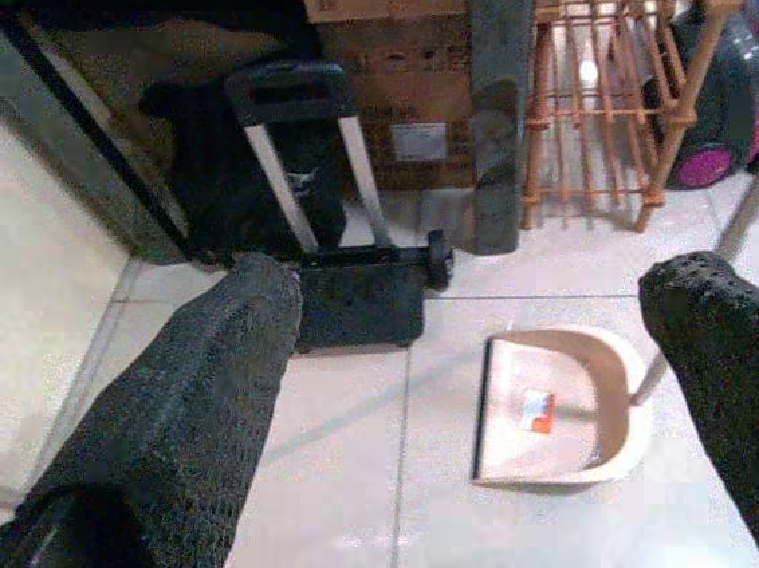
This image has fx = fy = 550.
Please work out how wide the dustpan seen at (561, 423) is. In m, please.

Around 0.245m across.

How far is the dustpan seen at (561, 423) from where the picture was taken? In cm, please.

I'd say 81.5cm.

